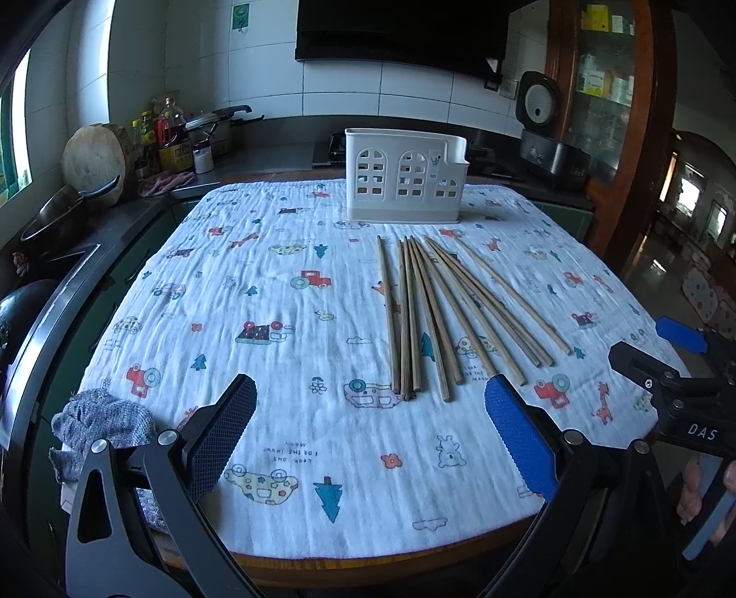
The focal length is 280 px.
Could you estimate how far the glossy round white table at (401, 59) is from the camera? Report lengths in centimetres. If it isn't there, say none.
none
Please report the distance between the lens and the surface at (543, 91). Report lengths in centimetres.
86 cm.
Where in the image can you see the white plastic utensil holder? If it isn't there, say none.
(405, 182)
I need the actual distance from the surface at (438, 300) to the surface at (426, 99), not the on-screen one. Report lengths in centimetres.
116 cm.
